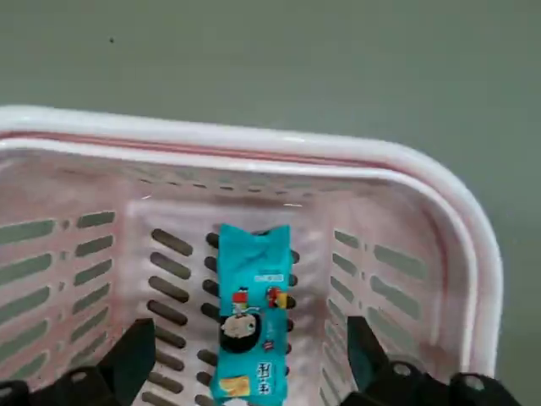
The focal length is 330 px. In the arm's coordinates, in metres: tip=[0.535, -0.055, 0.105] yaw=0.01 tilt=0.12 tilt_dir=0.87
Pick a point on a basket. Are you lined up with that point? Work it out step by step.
Basket: pixel (113, 200)
Spot straight below the gripper: (252, 283)
Error right in the picture ≈ -0.092 m
Error up in the picture ≈ 0.056 m
Picture right, in the arm's axes = (cos(yaw), sin(yaw)) = (cos(0.01), sin(0.01)) = (1.000, 0.010)
Picture up, in the arm's axes = (-sin(yaw), cos(yaw)) = (-0.010, 1.000)
Move = error right × picture right + error up × picture up = -0.092 × (1.000, 0.010) + 0.056 × (-0.010, 1.000) = (-0.093, 0.055) m
New position = tip + move = (0.535, -0.055) + (-0.093, 0.055) = (0.442, 0.000) m
Length of the move = √((-0.093)² + 0.055²) = 0.108 m
Lined up (within 0.02 m)? 0.108 ≥ 0.02, so no
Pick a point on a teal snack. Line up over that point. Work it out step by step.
Teal snack: pixel (254, 262)
Spot straight below the gripper: (252, 283)
Error right in the picture ≈ 0.001 m
Error up in the picture ≈ 0.014 m
Picture right, in the arm's axes = (cos(yaw), sin(yaw)) = (cos(0.01), sin(0.01)) = (1.000, 0.010)
Picture up, in the arm's axes = (-sin(yaw), cos(yaw)) = (-0.010, 1.000)
Move = error right × picture right + error up × picture up = 0.001 × (1.000, 0.010) + 0.014 × (-0.010, 1.000) = (0.001, 0.014) m
New position = tip + move = (0.535, -0.055) + (0.001, 0.014) = (0.536, -0.041) m
Length of the move = √(0.001² + 0.014²) = 0.014 m
Lined up to begin with (within 0.02 m)? 0.014 < 0.02, so yes
